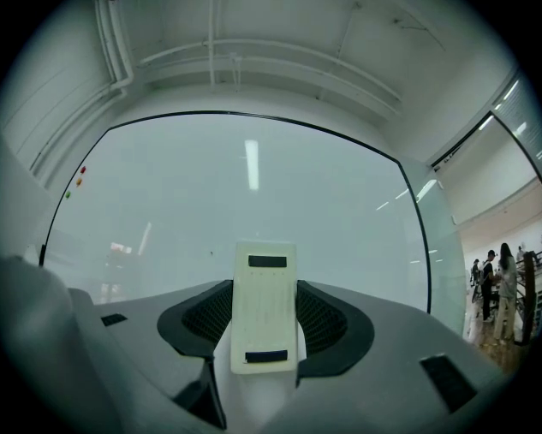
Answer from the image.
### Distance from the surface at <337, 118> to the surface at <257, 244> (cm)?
184.9 cm

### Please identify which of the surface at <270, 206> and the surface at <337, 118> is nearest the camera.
The surface at <270, 206>

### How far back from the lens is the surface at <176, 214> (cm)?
17.2 cm

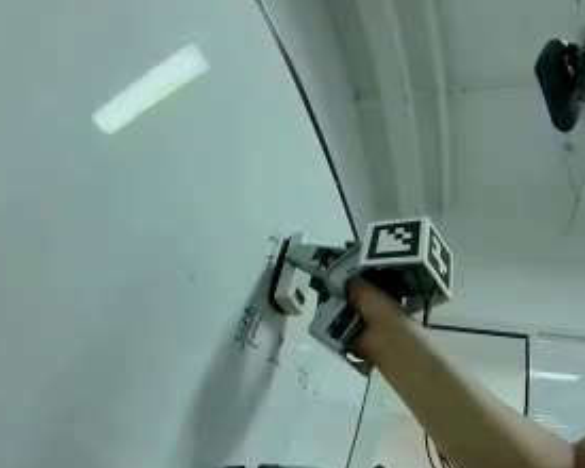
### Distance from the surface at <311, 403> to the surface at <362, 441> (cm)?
57.1 cm

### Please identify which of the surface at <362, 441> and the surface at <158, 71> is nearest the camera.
The surface at <158, 71>

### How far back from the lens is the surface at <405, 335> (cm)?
29.9 cm

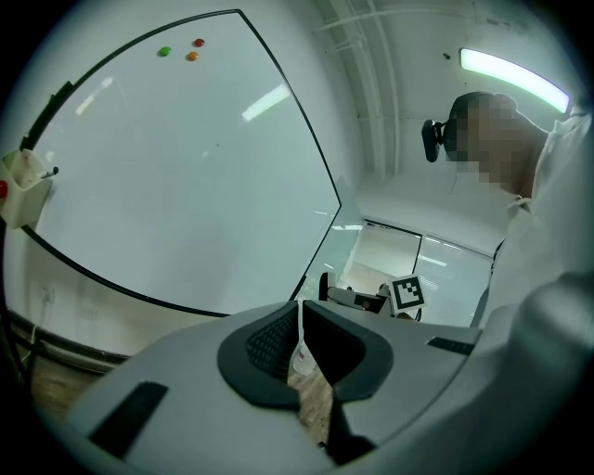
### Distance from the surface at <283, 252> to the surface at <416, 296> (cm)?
54.8 cm

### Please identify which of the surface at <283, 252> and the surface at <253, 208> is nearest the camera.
The surface at <253, 208>

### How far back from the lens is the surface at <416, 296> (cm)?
19.8 cm

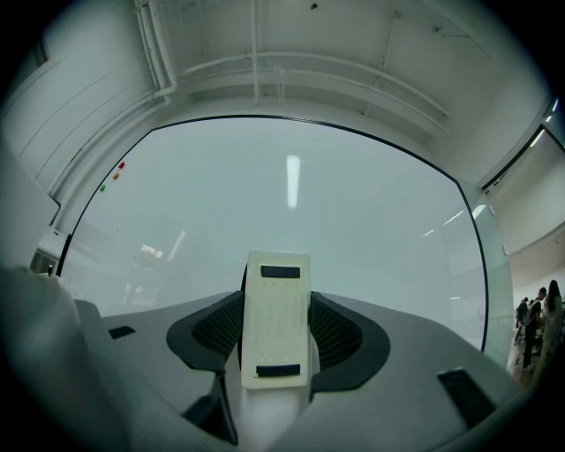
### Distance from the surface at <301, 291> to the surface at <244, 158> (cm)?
22.1 cm

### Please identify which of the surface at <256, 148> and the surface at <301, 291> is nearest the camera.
The surface at <301, 291>

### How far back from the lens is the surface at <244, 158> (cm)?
21.5 cm

